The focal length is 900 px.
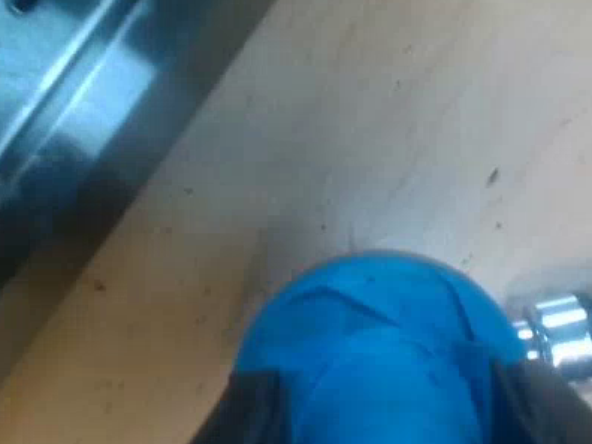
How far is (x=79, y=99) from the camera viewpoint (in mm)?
187

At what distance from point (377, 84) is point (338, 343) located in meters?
0.130

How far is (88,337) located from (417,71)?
11.2 centimetres

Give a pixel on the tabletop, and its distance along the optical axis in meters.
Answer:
[534, 75], 0.248 meters

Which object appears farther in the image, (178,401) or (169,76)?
(178,401)

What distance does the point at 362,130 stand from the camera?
0.244 metres

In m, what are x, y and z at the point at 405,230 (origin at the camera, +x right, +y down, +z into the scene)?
(0.030, 0.002, 0.242)

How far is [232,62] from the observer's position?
0.798 feet

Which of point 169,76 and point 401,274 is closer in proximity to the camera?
point 401,274

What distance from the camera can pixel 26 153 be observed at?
185mm

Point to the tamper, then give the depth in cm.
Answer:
(384,419), 10.6 cm

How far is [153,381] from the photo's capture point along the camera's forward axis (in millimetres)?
236

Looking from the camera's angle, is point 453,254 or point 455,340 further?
point 453,254

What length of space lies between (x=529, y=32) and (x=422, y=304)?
0.138 meters

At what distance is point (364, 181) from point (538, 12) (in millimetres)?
68

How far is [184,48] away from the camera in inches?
7.65

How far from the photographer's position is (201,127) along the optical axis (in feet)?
0.792

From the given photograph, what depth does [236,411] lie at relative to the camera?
0.104m

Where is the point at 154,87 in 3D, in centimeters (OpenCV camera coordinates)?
(-2.9, -2.8, 19.3)
